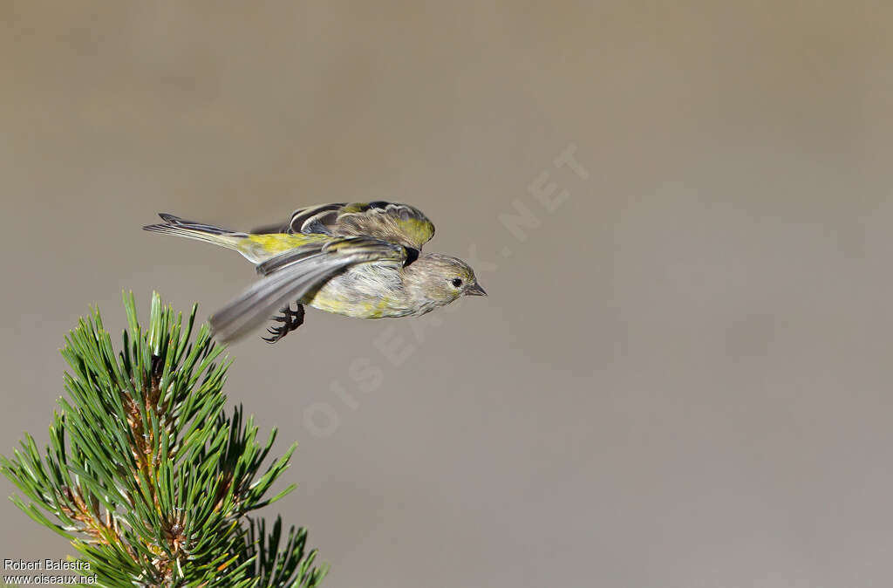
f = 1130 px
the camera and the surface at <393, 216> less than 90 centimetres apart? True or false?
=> True.
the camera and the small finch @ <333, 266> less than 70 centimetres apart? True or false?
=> True.
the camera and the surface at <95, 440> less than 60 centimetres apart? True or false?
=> True.
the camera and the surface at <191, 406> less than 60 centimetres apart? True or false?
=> True.
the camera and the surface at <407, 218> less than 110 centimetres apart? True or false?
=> True.
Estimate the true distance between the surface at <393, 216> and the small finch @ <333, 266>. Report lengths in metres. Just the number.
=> 0.076
